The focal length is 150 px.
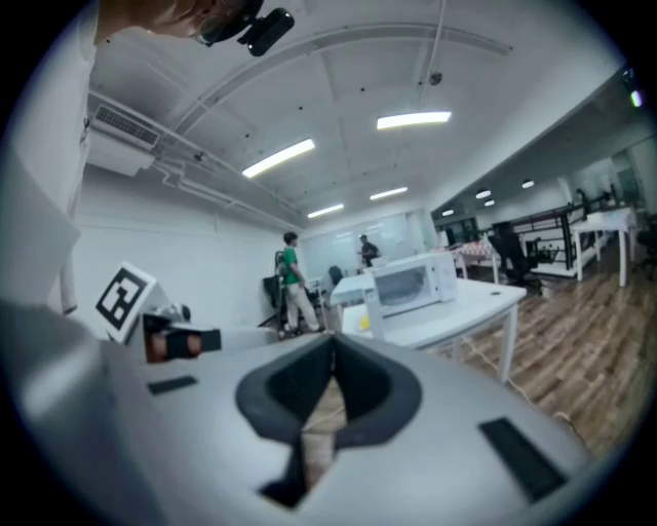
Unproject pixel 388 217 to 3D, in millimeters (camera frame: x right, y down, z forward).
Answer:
(2139, -1562, 5631)

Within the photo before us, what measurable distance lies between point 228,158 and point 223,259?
212.3 centimetres

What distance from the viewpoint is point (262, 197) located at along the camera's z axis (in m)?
4.097

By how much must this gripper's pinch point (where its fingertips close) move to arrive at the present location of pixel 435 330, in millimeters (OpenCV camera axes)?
(402, 225, 391)

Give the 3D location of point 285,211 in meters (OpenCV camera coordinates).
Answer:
(-1.720, -1.725, 5.417)

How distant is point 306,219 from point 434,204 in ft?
16.147

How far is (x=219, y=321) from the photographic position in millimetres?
2347

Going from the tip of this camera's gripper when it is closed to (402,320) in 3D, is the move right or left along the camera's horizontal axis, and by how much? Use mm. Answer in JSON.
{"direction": "right", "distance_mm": 339}

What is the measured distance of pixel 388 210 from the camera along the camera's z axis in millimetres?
5601

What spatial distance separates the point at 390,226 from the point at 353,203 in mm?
1674

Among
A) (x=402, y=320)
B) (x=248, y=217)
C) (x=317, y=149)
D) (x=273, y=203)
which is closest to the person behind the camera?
(x=402, y=320)

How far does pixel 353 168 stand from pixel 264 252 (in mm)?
3682

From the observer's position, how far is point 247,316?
3.052m

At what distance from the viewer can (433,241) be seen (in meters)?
5.277

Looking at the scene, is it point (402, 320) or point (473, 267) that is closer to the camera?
point (402, 320)

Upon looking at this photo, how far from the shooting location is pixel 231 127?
1862 mm

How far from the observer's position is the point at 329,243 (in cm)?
591.9

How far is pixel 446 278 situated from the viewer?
0.663 metres

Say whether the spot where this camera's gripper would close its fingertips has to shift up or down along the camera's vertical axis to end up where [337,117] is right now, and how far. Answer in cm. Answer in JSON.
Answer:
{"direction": "up", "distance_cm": 269.5}

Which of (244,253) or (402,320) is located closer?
(402,320)

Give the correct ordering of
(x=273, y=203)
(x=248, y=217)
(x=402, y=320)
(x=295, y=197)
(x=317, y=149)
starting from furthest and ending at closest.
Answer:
(x=295, y=197) → (x=273, y=203) → (x=248, y=217) → (x=317, y=149) → (x=402, y=320)

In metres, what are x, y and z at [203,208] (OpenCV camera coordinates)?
(-2.606, -1.011, 2.511)

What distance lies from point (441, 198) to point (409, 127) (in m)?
2.648

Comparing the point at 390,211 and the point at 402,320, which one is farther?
the point at 390,211

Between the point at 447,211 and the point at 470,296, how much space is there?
6.119m

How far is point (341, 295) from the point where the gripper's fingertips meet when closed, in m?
1.661

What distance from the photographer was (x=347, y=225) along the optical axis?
5.841 meters
